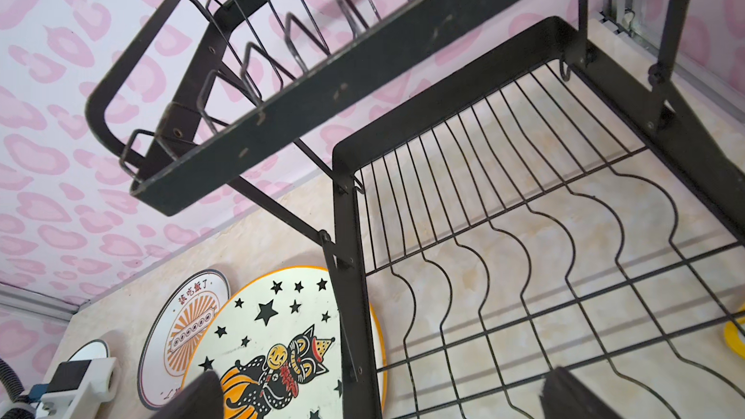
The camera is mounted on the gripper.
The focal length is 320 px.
Question: To get the rack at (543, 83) straight ahead of the gripper, up or down in its camera view?
Answer: Up.

Question: To center the gripper on the rack, go left or right?
Answer: Right.

Question: Would a 800 mm advance of the TCP along its approach vector fall short of the rack? Write 1 for yes and 0 for no.
Answer: 0

